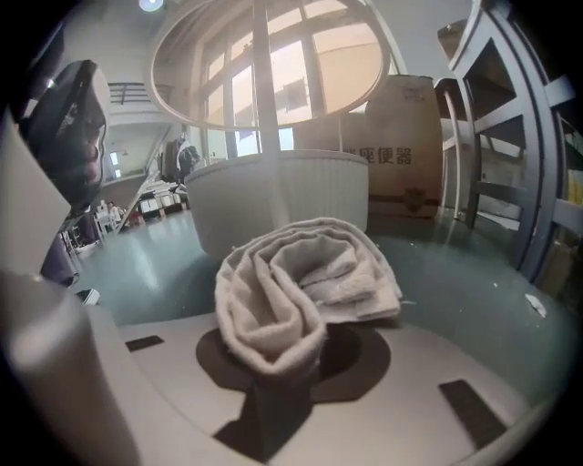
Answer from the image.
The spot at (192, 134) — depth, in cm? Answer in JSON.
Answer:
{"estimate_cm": 217}
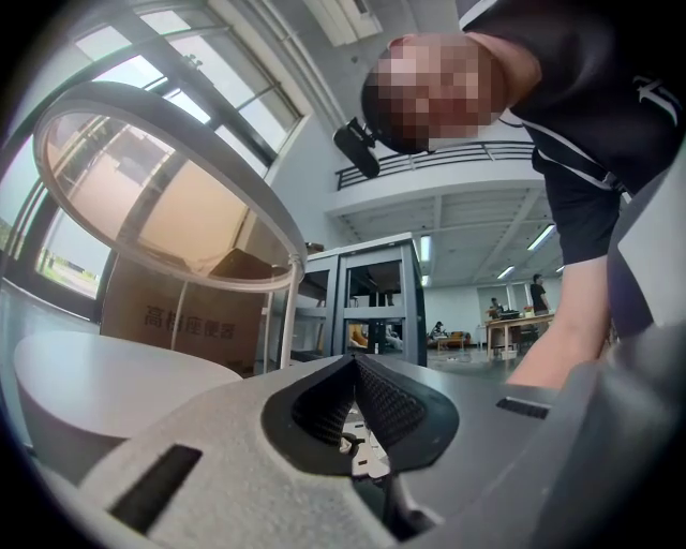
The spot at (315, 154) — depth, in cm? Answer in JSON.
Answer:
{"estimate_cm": 268}
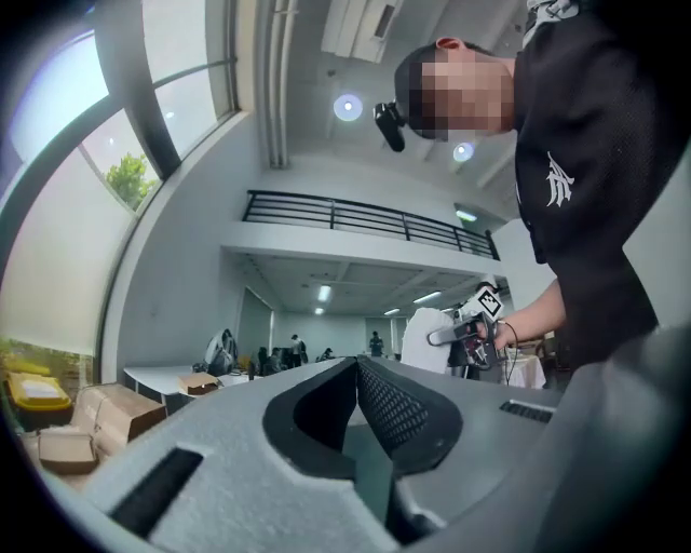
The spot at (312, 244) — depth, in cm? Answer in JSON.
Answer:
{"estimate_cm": 240}
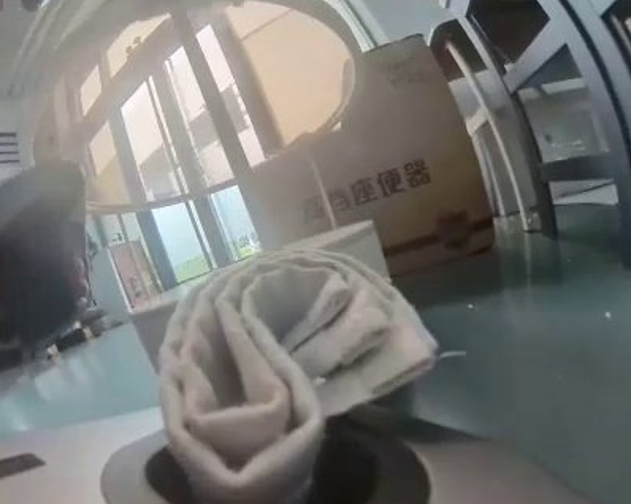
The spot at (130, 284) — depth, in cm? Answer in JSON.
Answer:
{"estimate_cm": 193}
